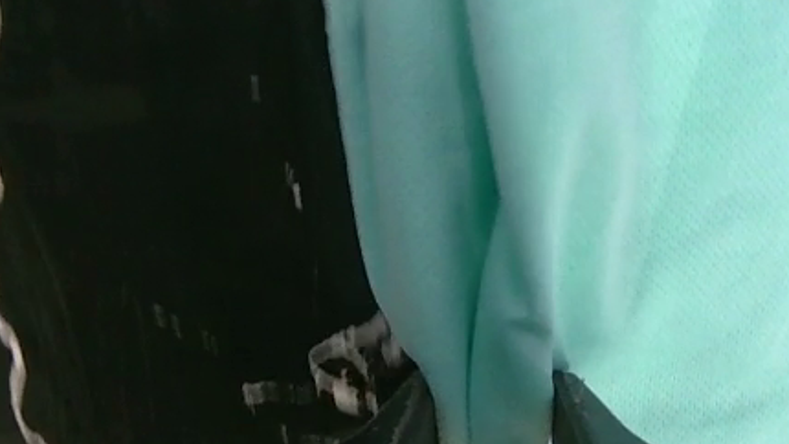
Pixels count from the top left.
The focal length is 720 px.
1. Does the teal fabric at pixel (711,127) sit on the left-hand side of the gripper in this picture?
no
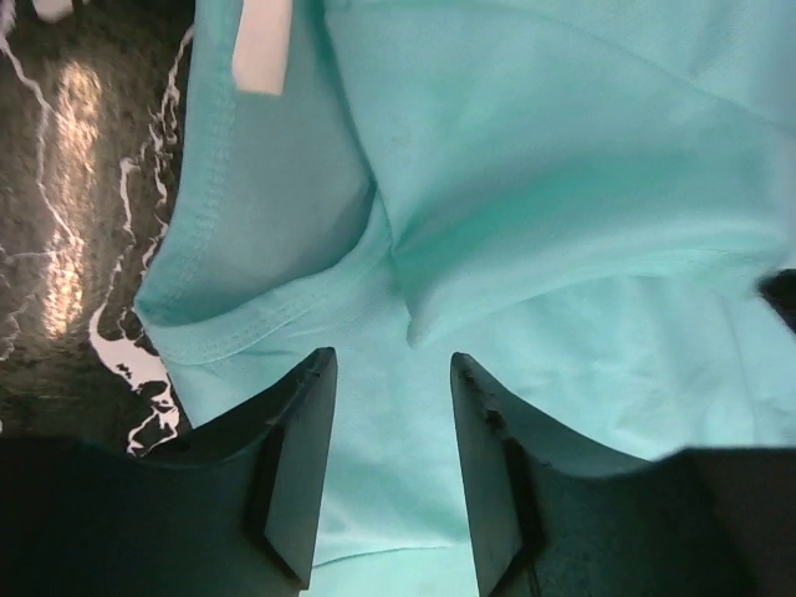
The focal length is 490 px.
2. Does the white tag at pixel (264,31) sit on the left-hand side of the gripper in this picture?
yes
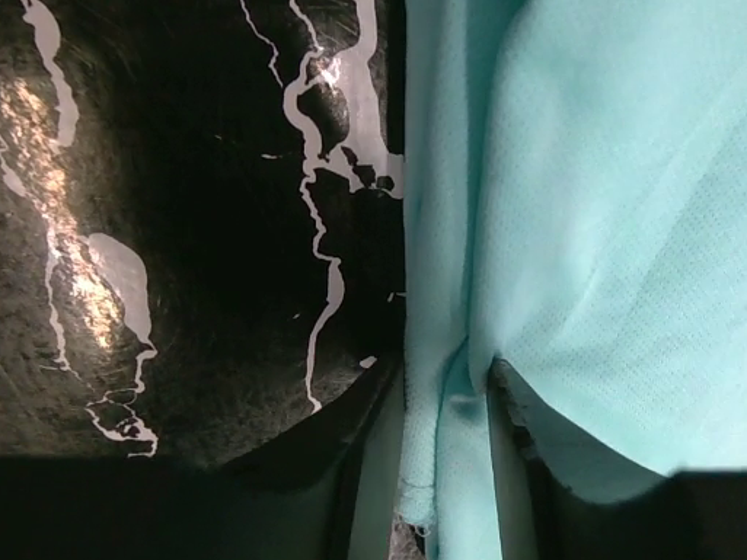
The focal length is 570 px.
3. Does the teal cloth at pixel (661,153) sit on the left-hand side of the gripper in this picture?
no
